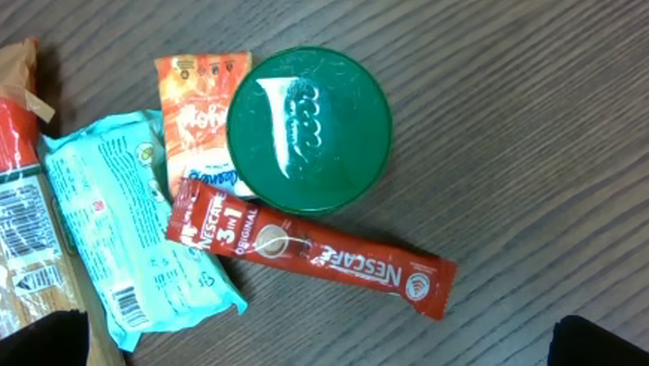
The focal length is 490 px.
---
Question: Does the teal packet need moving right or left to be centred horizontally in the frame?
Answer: right

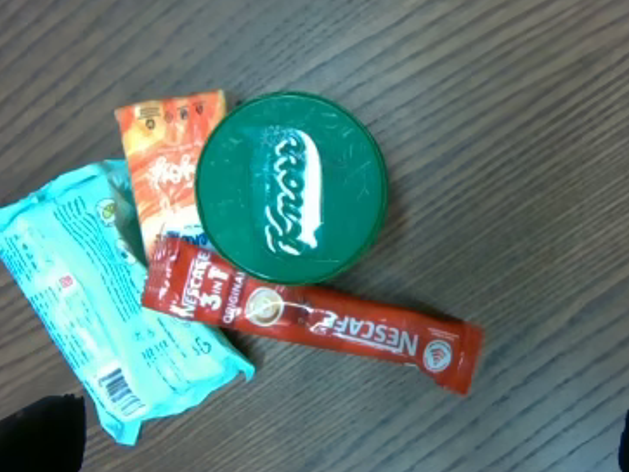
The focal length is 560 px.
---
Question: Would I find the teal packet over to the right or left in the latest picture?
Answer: left

